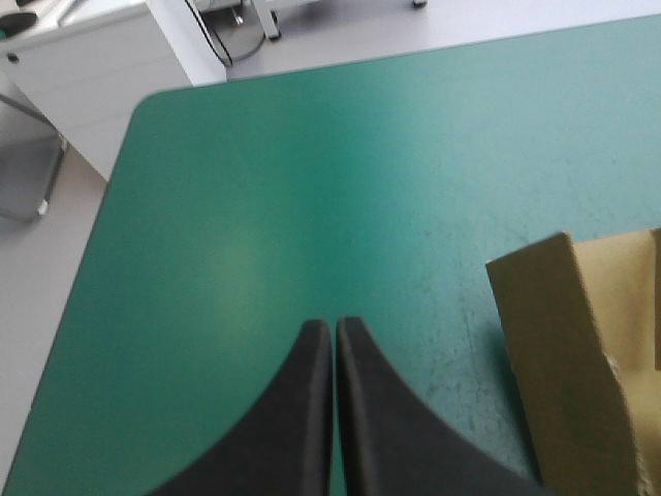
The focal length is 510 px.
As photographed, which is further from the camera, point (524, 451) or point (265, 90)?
point (265, 90)

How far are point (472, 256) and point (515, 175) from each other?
0.09 m

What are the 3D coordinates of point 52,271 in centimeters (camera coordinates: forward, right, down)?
(181.8, -96.7, 17.2)

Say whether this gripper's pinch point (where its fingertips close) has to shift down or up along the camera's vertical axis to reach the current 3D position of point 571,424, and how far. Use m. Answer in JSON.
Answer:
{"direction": "down", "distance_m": 0.076}

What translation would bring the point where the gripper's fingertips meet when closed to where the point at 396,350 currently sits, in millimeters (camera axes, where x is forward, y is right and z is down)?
(264, 51, 65)

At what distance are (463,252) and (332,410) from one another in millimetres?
326

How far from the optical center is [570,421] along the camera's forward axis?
27.5 cm

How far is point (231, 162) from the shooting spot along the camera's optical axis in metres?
0.53

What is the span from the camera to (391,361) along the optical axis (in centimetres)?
38.0

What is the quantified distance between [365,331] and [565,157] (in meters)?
0.40

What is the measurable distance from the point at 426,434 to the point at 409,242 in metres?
0.37

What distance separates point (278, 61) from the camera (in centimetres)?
221.1

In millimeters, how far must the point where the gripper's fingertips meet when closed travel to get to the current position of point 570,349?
188

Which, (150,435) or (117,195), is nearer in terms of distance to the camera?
(150,435)

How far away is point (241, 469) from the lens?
0.06 meters

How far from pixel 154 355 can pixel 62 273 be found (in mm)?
1584

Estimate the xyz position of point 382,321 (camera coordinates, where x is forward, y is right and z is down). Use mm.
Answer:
(399, 44, 78)

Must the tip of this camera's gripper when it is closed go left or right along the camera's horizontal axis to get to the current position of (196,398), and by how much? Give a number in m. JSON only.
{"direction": "left", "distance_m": 0.102}

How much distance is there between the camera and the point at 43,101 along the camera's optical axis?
1.54 metres

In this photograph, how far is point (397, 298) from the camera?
1.335ft

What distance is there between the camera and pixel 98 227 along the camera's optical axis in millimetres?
524

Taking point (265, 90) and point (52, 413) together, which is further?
point (265, 90)

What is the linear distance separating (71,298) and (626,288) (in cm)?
46.0

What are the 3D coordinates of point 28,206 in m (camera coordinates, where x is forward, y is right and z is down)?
(1.989, -1.148, -0.063)

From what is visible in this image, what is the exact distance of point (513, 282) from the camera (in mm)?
305
